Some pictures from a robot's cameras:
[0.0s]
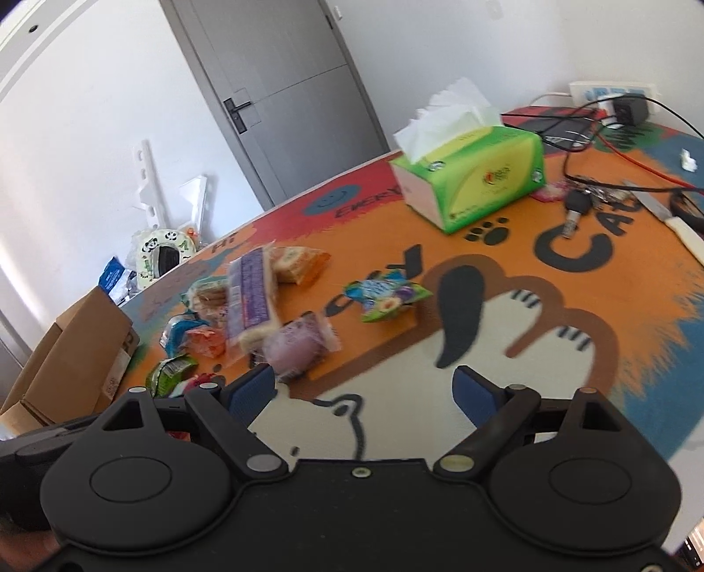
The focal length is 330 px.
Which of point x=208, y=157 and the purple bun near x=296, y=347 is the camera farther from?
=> point x=208, y=157
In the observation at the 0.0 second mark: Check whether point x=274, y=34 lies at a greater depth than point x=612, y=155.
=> yes
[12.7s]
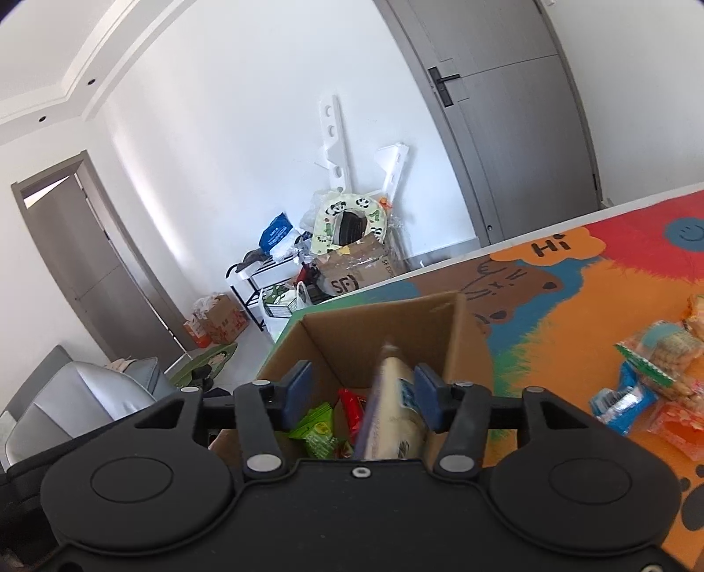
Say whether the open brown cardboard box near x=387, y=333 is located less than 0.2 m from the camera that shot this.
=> no
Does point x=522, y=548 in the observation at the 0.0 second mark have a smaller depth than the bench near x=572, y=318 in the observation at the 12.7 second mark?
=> yes
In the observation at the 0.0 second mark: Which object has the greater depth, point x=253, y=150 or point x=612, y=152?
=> point x=253, y=150
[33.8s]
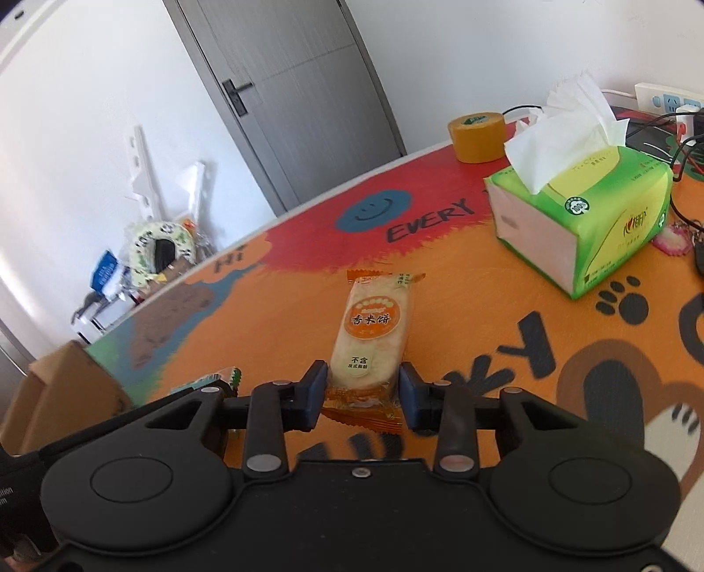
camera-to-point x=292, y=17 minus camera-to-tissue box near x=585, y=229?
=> ~1.096 m
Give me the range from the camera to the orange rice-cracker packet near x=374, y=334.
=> ~0.147 m
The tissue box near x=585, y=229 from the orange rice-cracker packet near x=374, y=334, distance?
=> ~0.127 m
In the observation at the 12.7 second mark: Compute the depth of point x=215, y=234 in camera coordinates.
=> ~2.156 m
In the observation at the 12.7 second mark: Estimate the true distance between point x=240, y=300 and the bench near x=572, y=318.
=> ~2.185 m
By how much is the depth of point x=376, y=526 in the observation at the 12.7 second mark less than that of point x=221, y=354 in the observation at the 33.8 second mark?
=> 0.240 m
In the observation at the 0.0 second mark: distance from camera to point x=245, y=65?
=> ~1.439 m
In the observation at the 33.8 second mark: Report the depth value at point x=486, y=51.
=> ~0.690 m
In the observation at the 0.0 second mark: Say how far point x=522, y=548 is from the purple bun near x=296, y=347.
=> ~0.186 m
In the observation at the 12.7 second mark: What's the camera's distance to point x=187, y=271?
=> ~2.400 m
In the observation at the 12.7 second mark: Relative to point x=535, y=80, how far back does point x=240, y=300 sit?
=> ~0.911 m
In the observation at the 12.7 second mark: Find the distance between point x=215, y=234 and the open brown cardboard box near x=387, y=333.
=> ~2.205 m
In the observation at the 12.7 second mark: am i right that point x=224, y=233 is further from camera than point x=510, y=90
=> yes
